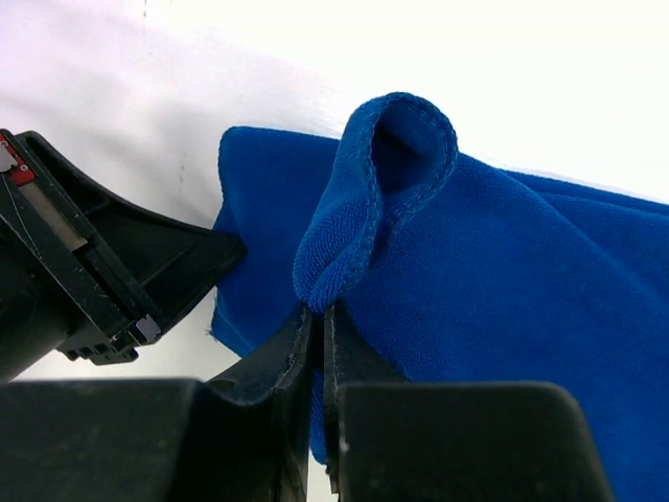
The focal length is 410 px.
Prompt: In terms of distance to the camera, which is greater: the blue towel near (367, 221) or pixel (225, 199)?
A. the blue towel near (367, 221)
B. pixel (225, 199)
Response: B.

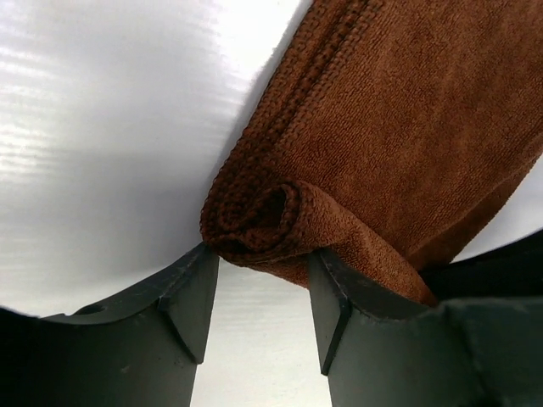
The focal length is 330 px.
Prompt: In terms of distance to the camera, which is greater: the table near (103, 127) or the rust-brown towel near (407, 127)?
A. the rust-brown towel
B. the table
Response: A.

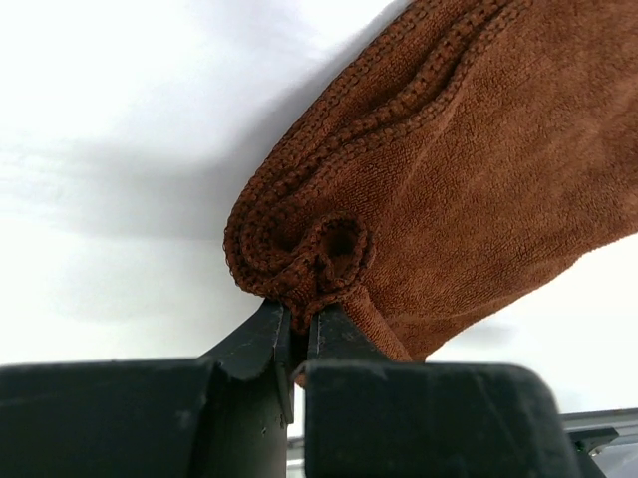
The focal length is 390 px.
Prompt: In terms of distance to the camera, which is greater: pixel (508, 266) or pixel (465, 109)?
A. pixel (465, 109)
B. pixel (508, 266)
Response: B.

